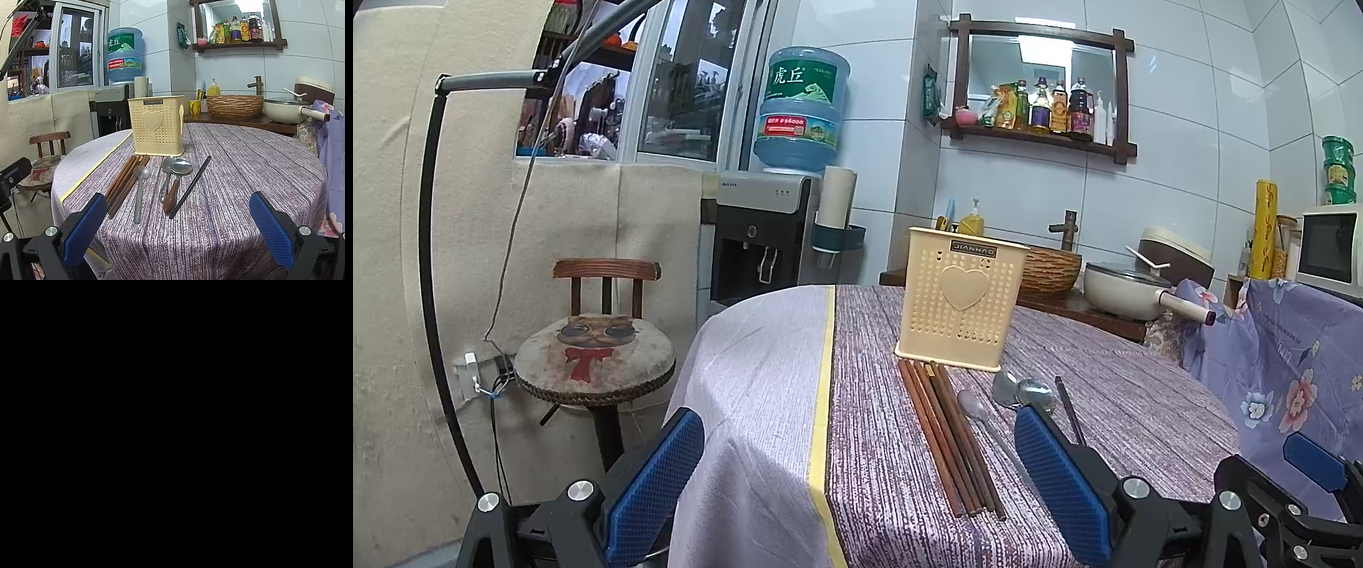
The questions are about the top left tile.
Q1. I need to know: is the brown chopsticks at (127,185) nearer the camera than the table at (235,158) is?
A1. Yep.

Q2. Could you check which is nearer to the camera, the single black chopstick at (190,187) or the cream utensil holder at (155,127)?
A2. The single black chopstick.

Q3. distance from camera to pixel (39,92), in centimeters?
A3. Roughly 93.7 centimeters.

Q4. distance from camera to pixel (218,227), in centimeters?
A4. Roughly 19.6 centimeters.

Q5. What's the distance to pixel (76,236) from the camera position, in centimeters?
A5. Roughly 6.7 centimeters.

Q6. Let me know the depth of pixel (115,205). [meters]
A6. Roughly 0.253 meters.

